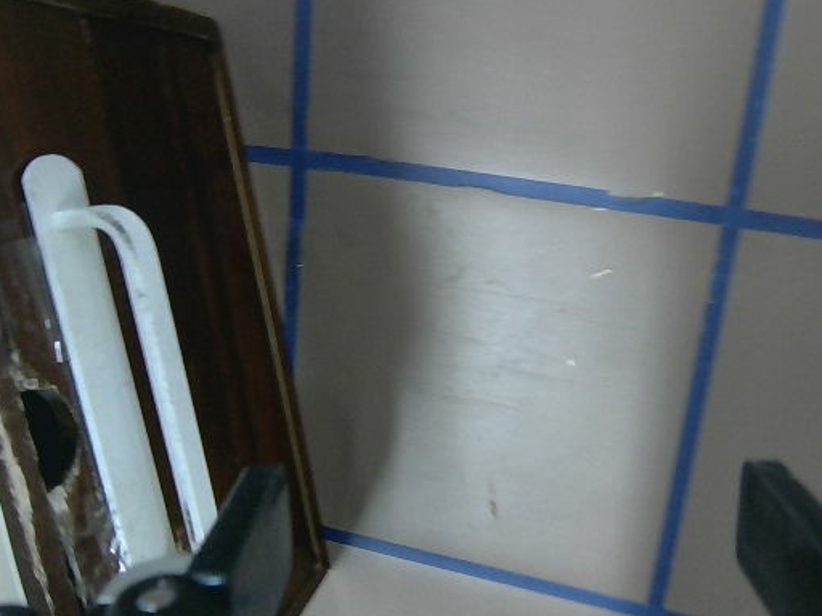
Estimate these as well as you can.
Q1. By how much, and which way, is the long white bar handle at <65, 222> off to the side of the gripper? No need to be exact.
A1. Left 16 cm.

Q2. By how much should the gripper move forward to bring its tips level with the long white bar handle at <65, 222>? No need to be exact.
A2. 13 cm.

